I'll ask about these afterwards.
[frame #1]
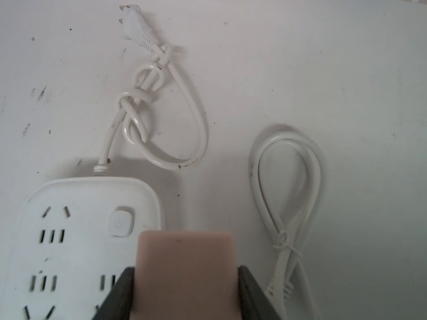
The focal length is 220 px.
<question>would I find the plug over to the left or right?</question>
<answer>left</answer>
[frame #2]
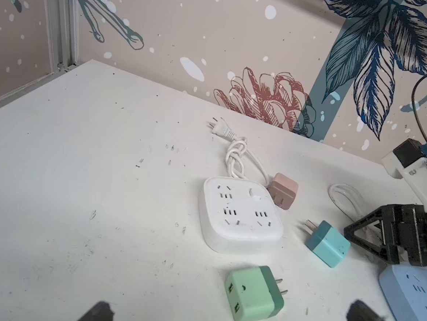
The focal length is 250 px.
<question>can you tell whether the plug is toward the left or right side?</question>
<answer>right</answer>
